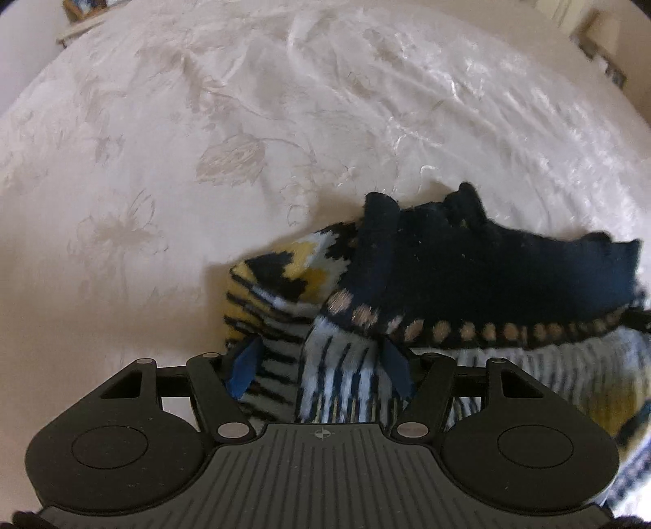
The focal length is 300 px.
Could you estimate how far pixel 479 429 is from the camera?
5.6cm

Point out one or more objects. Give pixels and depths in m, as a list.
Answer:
- knitted garment [468, 265]: 0.161 m
- white bedspread [163, 143]: 0.191 m

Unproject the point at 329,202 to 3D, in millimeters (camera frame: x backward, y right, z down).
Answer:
(-181, 5, -43)

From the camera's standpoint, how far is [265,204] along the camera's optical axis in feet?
0.58

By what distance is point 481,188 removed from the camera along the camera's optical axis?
20.6 centimetres

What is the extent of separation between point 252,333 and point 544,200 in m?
0.26

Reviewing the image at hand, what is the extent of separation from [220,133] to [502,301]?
0.731 ft

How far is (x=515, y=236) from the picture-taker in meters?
0.18

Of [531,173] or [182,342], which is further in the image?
[531,173]

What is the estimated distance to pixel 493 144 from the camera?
0.774 feet

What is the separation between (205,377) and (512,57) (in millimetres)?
700

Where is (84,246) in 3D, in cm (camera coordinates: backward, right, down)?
(-15.1, -15.3, -1.7)

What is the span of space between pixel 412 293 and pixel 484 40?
0.62 m

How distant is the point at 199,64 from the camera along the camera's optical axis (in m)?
0.24

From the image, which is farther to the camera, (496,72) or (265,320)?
(496,72)

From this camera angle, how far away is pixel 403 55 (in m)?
0.29

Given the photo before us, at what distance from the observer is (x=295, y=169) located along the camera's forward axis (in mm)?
189
